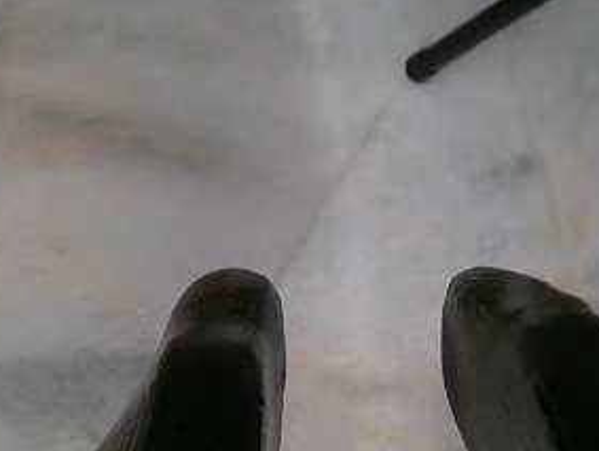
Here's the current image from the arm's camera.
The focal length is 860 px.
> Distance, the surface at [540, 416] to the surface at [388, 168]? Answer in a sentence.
The surface at [540, 416] and the surface at [388, 168] are 62.0 centimetres apart.
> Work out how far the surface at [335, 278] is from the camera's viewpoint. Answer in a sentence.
From the viewpoint of this photo, the surface at [335, 278] is 67.0 centimetres away.
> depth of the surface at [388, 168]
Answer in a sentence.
The camera's distance to the surface at [388, 168] comes out to 68.4 centimetres.
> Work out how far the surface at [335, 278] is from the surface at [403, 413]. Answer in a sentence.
The actual distance between the surface at [335, 278] and the surface at [403, 413] is close to 11.5 centimetres.
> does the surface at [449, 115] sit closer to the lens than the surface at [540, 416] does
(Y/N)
N
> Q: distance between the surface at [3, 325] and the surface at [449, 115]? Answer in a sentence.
From the surface at [3, 325] to the surface at [449, 115] it is 39.1 centimetres.
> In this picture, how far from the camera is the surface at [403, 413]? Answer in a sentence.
The estimated depth of the surface at [403, 413] from the camera is 64.9 centimetres.
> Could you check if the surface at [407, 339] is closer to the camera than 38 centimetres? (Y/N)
N
